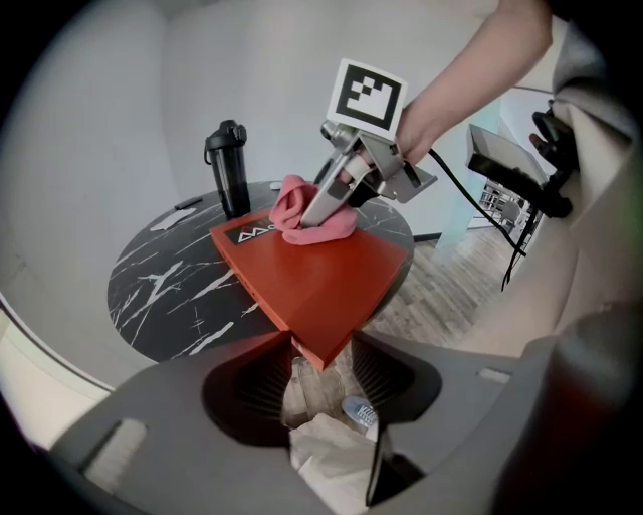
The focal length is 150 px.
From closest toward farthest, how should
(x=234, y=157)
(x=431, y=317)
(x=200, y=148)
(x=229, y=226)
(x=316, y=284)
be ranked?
(x=316, y=284) → (x=229, y=226) → (x=234, y=157) → (x=200, y=148) → (x=431, y=317)

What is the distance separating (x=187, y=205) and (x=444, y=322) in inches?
58.77

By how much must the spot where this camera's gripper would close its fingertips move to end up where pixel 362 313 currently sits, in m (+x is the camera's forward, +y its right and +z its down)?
(0.003, 0.024, -0.010)

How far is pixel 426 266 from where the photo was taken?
122.8 centimetres

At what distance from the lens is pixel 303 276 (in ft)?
0.485

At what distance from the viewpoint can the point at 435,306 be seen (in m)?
0.901

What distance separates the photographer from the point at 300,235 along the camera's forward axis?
18.9cm

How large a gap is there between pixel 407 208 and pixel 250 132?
4.280ft

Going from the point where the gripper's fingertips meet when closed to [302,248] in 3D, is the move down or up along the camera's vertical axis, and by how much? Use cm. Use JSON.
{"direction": "up", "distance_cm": 6.4}

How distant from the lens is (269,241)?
0.626ft

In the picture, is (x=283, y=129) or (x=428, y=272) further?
(x=428, y=272)

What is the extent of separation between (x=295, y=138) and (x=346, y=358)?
4.118 ft

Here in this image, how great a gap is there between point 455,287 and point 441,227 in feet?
2.458

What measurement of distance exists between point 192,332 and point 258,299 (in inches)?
3.28

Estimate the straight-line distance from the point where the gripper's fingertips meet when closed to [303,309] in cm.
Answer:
2.9

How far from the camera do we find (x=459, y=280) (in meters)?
1.089

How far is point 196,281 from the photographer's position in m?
0.174

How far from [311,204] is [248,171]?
0.900 m

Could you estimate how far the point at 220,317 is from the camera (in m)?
0.138

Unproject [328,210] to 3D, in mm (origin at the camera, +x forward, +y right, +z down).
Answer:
(173, 8, -55)

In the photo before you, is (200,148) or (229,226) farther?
(200,148)

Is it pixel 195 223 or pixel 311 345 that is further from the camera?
pixel 195 223

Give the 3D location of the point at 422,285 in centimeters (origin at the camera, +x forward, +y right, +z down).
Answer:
(105.2, 79.2, 21.5)

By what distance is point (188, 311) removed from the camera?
13.7 centimetres

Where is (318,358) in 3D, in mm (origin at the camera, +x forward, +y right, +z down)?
(105, -2, 78)

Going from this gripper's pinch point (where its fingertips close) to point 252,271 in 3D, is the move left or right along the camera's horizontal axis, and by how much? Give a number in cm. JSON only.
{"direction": "left", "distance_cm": 7.9}

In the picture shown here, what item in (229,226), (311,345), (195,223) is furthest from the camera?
(195,223)
